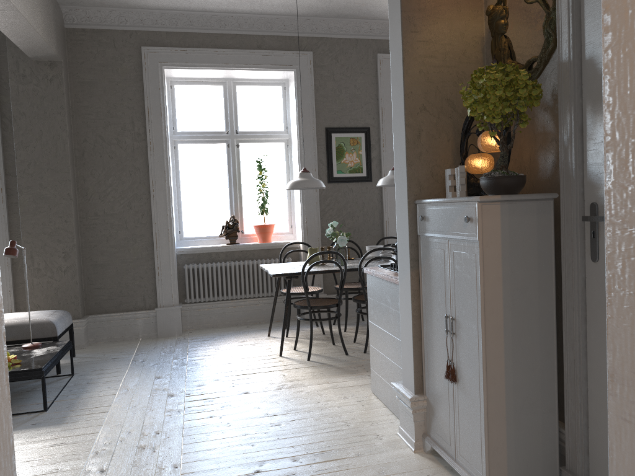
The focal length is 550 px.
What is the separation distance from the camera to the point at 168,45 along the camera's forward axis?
18.5 feet

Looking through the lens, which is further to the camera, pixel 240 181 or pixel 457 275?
pixel 240 181

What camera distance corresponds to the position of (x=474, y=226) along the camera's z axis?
2209 mm

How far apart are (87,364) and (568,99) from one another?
4394mm

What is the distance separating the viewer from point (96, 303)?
18.3ft

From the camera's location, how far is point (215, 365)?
4.57 m

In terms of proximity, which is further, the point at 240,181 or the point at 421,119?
the point at 240,181

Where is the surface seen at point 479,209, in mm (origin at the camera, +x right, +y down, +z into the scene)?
(543, -114, 2164)

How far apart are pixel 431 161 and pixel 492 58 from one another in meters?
0.59

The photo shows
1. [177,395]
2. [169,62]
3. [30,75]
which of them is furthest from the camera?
[169,62]

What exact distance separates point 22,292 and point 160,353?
1607mm

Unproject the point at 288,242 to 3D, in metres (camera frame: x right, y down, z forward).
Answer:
(-0.60, 0.05, 6.20)

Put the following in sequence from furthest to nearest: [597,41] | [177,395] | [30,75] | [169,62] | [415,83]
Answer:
[169,62] > [30,75] > [177,395] > [415,83] > [597,41]

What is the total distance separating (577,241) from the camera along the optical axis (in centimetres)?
217

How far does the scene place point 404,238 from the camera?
2.85m

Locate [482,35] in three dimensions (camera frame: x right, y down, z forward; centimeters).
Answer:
(73, -105, 284)

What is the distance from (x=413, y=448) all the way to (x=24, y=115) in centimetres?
464

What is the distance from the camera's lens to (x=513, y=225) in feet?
7.23

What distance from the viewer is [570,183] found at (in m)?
2.17

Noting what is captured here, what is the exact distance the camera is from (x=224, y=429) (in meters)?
3.22

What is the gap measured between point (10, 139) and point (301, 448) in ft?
14.2

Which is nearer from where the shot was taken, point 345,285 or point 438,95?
point 438,95

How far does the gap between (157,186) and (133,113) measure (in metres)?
0.77
